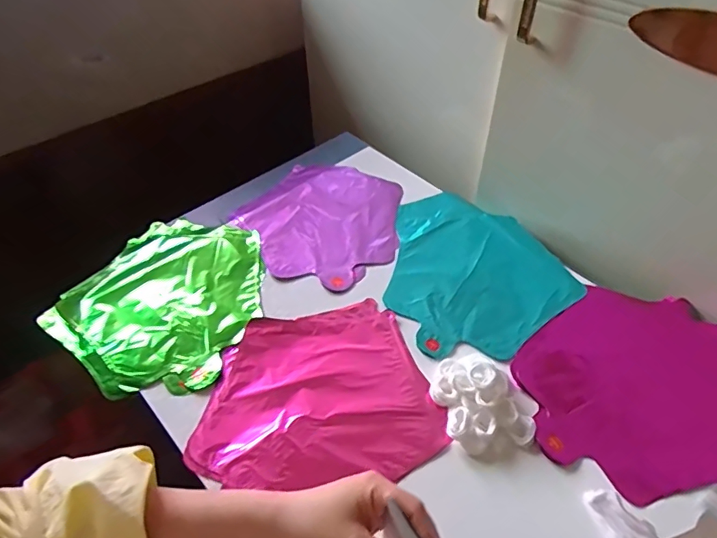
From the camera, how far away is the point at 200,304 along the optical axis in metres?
0.605

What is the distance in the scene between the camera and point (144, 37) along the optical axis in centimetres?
93.1

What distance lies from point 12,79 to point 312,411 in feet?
2.561

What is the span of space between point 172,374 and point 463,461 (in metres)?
0.316

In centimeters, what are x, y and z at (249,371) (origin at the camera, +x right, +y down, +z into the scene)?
(-11.7, 11.0, 54.2)

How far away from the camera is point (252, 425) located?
0.503 m

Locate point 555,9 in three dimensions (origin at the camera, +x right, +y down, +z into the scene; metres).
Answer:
(0.213, -0.280, 0.544)

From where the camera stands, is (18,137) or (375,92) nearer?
(18,137)

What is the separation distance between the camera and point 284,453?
1.587ft

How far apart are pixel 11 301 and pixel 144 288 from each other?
589 mm

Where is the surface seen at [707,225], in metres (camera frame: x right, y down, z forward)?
(0.415, -0.052, 0.602)

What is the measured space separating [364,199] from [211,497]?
0.469m

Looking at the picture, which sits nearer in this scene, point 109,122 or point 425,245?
point 425,245

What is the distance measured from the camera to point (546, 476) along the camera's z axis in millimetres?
473

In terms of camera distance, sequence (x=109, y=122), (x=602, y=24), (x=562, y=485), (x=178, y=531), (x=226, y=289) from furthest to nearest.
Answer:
(x=109, y=122) → (x=226, y=289) → (x=602, y=24) → (x=562, y=485) → (x=178, y=531)

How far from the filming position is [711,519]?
1.455ft

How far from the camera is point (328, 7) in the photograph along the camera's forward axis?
1.078 metres

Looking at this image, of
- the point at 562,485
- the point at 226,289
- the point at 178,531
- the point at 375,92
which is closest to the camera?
the point at 178,531

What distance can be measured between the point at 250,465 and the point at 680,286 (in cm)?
55.1

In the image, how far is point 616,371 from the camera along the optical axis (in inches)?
21.34

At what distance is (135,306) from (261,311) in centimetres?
15.2

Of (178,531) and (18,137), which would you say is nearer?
(178,531)

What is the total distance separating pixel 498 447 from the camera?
0.488m
